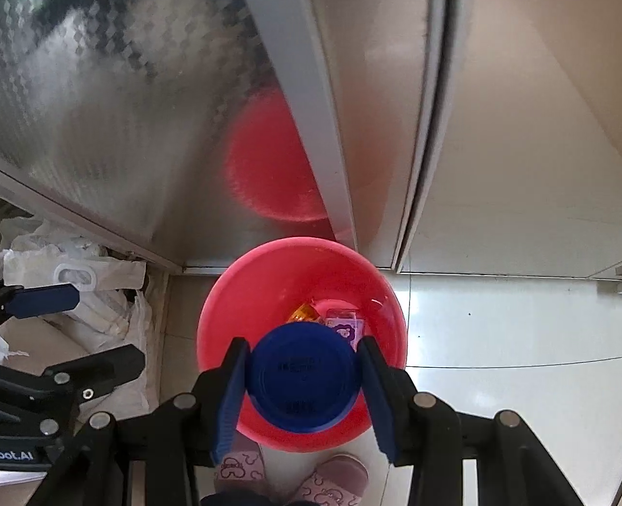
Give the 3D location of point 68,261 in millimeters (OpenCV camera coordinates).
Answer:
(-327, 6, 298)

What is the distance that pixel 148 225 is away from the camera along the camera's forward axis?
305 millimetres

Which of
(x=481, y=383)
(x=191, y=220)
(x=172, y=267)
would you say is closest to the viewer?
(x=191, y=220)

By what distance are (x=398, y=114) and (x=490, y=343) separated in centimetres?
41.7

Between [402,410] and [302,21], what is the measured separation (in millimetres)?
125

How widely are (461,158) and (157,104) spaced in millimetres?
176

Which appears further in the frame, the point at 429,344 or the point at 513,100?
the point at 429,344

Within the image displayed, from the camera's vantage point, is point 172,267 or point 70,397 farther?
point 172,267

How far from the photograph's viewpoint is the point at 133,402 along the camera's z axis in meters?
0.348

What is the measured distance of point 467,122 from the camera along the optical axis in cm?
12.6

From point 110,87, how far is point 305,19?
0.344ft

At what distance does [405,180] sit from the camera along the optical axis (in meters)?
0.190

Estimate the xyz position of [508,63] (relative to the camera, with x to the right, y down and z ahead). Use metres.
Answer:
(0.083, -0.081, 0.084)

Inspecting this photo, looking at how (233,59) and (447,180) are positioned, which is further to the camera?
(447,180)

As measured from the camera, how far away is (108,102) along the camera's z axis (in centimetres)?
11.8

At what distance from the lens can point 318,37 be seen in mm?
86

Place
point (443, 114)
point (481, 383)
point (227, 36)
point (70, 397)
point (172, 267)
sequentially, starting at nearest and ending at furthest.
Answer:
1. point (70, 397)
2. point (227, 36)
3. point (443, 114)
4. point (481, 383)
5. point (172, 267)

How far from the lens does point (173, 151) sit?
0.172 m

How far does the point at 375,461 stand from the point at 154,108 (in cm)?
50.9

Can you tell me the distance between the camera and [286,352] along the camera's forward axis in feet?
0.326

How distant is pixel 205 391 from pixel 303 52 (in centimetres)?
12.1

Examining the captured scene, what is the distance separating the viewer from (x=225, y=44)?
9.4 centimetres

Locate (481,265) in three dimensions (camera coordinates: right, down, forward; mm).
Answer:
(245, 15, 374)
